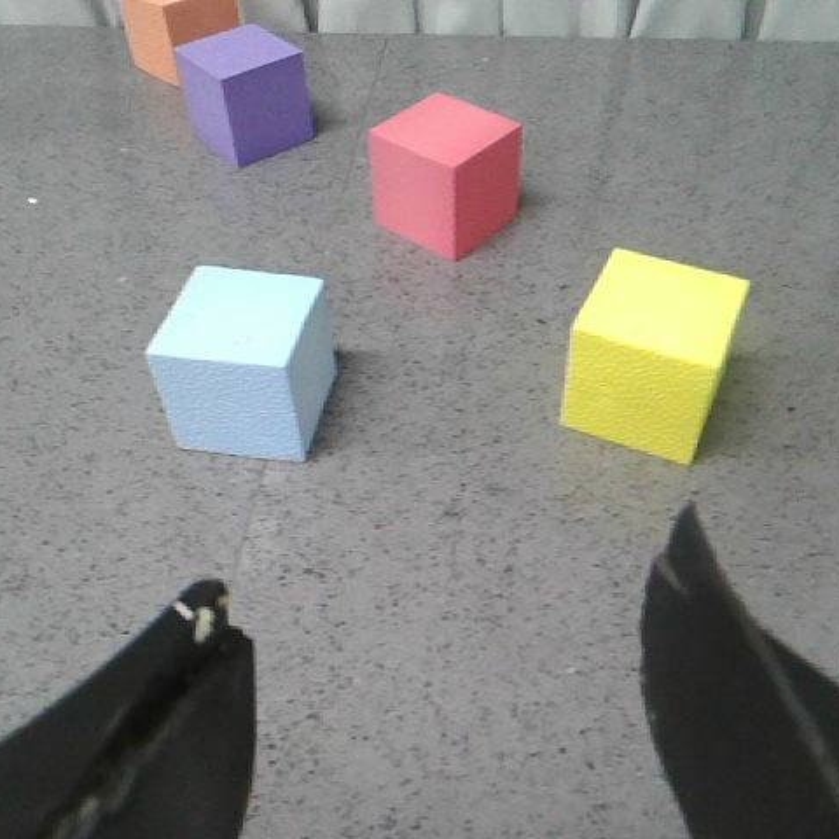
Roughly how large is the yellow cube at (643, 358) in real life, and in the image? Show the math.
Physical size ≈ 8.2 cm
Edge pixels: (618, 441), (674, 263)
Apparent size = √((674 - 618)² + (441 - 263)²) = 187 px
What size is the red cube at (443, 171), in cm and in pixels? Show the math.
Physical size ≈ 9.2 cm
Edge pixels: (440, 252), (447, 94)
Apparent size = √((447 - 440)² + (252 - 94)²) = 158 px
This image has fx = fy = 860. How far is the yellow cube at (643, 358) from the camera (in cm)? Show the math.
Depth = focal length · physical size / apparent size = 860 · 8.2 / 187 = 37.7 cm
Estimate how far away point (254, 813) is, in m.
0.28
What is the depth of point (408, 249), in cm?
49.6
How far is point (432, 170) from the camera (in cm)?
45.6
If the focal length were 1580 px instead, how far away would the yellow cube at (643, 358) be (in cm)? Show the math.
Depth = focal length · physical size / apparent size = 1580 · 8.2 / 187 = 69.3 cm
